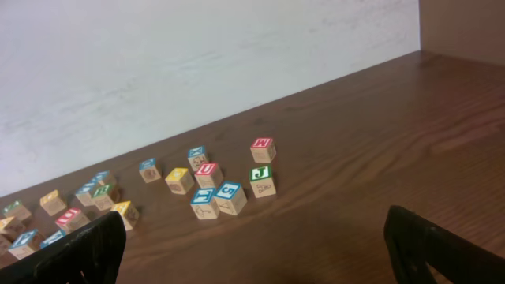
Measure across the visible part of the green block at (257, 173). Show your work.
Physical size ≈ 3.2 cm
Edges: (249, 176), (271, 170)
Size in pixels = √((271 - 249)² + (176 - 170)²) = 23 px
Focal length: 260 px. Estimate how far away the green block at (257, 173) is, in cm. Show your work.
Distance from the camera = focal length × physical size / size in pixels = 260 × 3.2 / 23 = 36.2 cm
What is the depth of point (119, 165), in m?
0.572
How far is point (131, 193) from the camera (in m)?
0.460
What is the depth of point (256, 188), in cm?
35.1
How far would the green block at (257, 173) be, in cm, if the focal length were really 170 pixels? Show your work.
Distance from the camera = focal length × physical size / size in pixels = 170 × 3.2 / 23 = 23.7 cm
